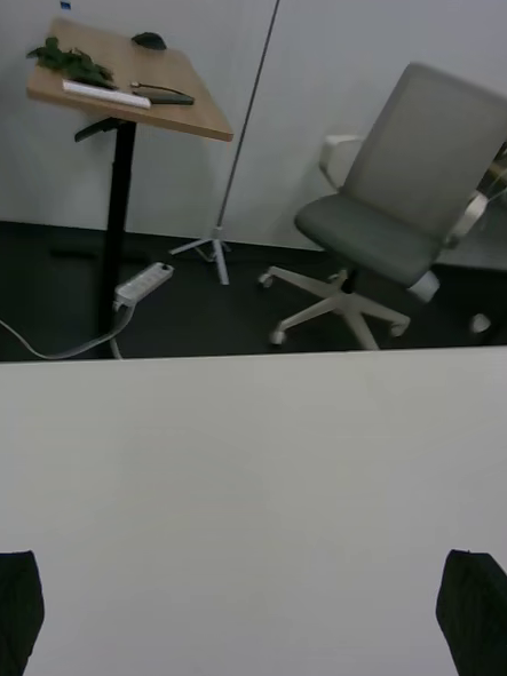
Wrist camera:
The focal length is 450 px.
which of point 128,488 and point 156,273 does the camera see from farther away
Point 156,273.
